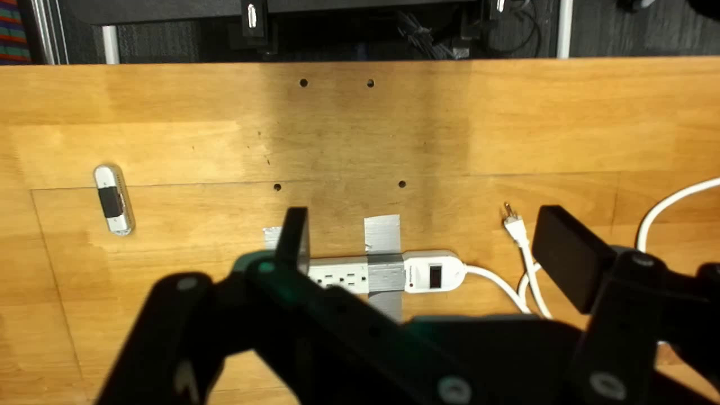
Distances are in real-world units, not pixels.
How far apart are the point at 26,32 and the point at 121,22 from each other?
0.915 meters

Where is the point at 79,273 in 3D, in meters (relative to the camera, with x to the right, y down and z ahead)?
(-0.374, 0.092, 0.547)

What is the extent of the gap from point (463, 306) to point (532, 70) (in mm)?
324

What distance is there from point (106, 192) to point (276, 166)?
20.5cm

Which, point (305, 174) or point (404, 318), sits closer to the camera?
point (305, 174)

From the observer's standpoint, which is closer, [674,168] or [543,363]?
[543,363]

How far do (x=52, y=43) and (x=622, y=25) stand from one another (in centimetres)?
171.2

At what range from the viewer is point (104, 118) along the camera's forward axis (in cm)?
49.6

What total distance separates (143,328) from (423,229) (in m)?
0.481

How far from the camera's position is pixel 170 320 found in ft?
0.290

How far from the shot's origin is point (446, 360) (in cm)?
7.1

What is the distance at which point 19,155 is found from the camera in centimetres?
50.4

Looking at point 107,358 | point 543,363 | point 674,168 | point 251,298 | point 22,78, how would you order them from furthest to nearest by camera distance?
point 107,358 > point 674,168 > point 22,78 > point 251,298 > point 543,363

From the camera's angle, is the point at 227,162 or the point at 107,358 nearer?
the point at 227,162

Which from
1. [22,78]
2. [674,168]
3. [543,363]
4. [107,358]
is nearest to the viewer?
[543,363]

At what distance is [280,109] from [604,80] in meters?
0.398

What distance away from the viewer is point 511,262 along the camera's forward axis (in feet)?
1.860

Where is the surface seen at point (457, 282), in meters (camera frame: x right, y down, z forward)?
(0.124, 0.102, 0.537)

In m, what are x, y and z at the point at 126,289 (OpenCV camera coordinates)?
(-0.316, 0.115, 0.556)

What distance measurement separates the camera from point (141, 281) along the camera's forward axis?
553 millimetres

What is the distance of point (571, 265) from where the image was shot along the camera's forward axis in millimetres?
137

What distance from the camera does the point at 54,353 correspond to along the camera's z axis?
0.577m

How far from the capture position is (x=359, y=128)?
0.512 metres
